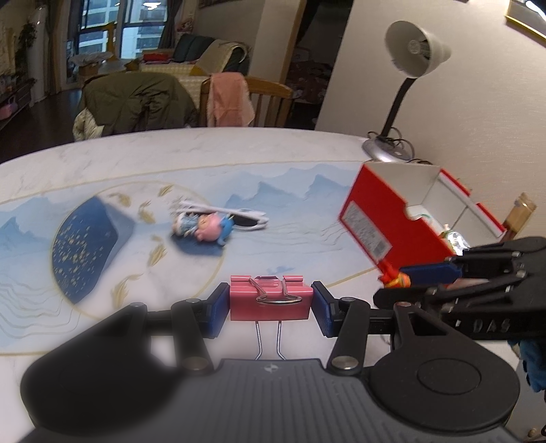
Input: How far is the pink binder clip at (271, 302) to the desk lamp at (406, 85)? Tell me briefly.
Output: Around 739mm.
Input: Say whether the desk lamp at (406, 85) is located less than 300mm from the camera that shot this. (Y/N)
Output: N.
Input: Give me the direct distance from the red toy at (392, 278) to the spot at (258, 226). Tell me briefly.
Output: Estimated: 213mm.
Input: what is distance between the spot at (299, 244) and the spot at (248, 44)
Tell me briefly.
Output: Around 2102mm, point to point.
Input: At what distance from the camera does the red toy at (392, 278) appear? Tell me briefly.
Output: Its depth is about 177mm.
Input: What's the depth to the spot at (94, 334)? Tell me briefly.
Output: Depth: 64mm.
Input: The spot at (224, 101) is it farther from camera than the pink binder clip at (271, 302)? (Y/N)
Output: Y.
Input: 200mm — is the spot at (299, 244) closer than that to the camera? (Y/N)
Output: N.
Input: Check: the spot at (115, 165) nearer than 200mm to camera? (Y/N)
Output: N.
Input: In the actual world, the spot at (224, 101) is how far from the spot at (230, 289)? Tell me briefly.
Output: Looks like 1087mm.
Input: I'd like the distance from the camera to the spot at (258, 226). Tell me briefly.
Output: Roughly 354mm.
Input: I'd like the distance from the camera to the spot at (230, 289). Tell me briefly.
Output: 136mm from the camera.
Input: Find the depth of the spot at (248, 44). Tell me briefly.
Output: About 1743mm.
